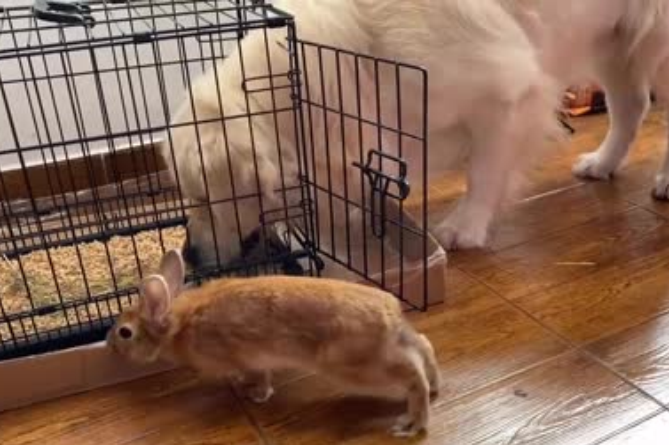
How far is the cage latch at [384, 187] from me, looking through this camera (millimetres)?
1244 millimetres.
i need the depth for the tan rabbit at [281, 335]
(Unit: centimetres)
110.5 centimetres.
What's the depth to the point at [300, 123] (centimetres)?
133.2 centimetres.
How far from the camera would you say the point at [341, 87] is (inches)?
53.7 inches.
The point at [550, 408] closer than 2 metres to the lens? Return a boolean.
True
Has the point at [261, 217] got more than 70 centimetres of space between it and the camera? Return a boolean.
True
